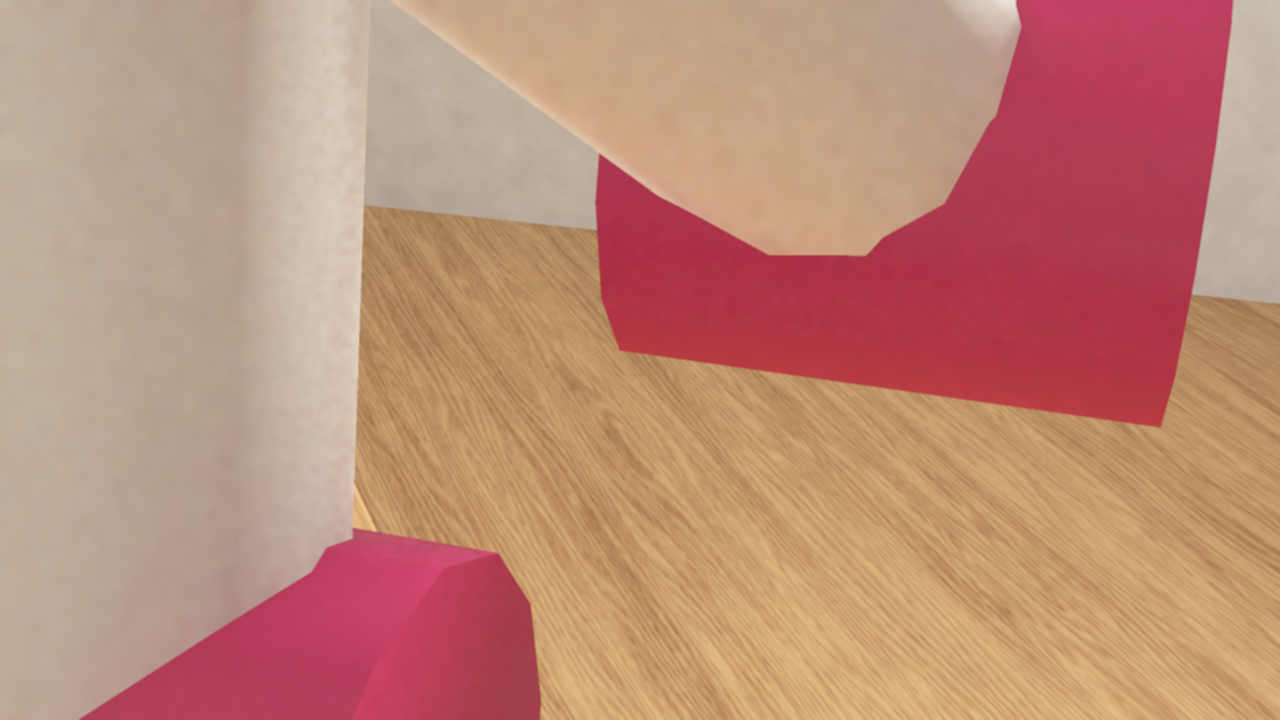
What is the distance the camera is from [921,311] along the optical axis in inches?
12.34

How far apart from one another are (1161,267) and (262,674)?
17.2 cm

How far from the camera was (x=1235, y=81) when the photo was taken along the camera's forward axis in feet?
7.982

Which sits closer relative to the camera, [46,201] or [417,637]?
[46,201]

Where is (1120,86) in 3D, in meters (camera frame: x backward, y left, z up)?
(-0.294, -0.082, 0.047)

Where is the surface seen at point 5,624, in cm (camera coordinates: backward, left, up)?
(-19.3, 7.1, -3.0)

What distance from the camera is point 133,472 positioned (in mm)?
194

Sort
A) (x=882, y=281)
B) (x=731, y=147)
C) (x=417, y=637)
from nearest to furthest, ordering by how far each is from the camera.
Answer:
(x=417, y=637) → (x=731, y=147) → (x=882, y=281)

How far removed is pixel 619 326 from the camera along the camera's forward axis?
0.341 m

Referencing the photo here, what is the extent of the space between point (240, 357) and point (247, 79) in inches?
1.26

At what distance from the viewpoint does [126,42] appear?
18.1cm

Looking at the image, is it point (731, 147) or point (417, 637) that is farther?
point (731, 147)

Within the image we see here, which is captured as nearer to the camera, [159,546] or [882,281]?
[159,546]

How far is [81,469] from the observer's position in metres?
0.191

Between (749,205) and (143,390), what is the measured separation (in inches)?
5.18

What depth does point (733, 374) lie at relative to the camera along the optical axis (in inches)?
89.70

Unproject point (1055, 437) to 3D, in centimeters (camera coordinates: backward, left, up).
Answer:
(-213.9, -51.7, -9.6)

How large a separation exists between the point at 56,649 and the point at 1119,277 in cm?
18.7

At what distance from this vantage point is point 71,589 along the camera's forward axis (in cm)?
19.4

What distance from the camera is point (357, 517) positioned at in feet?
2.020

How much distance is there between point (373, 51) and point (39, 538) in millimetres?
2594

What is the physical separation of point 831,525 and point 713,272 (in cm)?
163.3

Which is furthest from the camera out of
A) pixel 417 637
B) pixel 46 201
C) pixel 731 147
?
pixel 731 147
